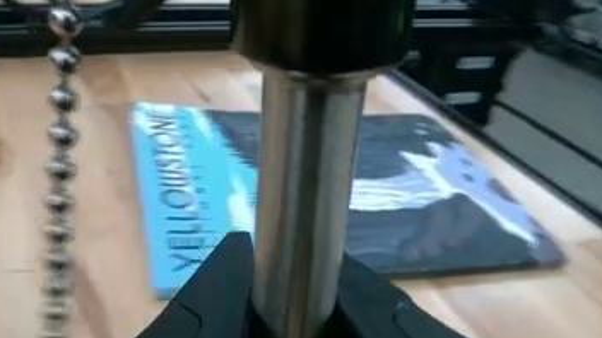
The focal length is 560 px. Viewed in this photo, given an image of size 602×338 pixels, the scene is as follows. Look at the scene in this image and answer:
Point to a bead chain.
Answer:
(62, 106)

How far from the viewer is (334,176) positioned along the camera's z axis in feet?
0.216

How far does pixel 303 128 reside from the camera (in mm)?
63

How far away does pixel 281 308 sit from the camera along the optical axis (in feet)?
0.229

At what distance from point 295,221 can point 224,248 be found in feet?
0.094

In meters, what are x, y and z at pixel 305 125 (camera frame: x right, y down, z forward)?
(0.000, -0.005, 0.062)

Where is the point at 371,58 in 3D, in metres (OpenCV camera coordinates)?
(0.007, -0.011, 0.059)

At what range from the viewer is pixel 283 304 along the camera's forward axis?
0.228ft

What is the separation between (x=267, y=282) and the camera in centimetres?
7.0

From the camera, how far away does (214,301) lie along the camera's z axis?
0.072 meters

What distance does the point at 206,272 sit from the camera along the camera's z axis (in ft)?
0.267

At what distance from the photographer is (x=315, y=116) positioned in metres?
0.062

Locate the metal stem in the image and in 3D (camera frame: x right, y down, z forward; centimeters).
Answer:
[289, 275], at (-0.2, 1.3, 6.8)
